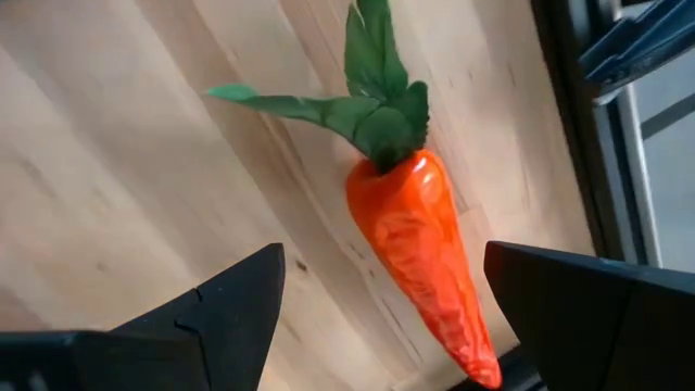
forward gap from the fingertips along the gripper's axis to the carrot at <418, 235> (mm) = 22
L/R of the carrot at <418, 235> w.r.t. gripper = right
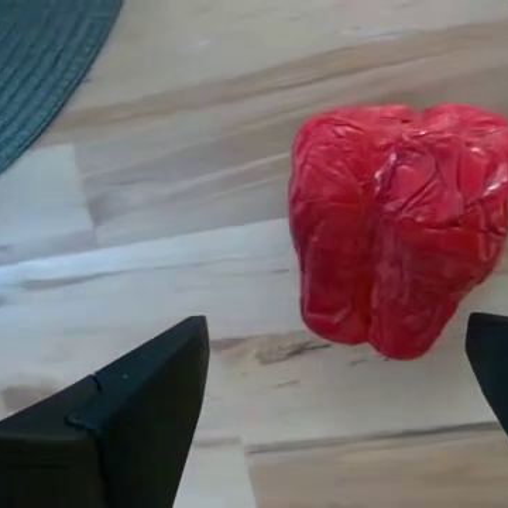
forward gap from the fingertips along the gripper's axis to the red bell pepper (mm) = 7
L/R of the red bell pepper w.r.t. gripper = right
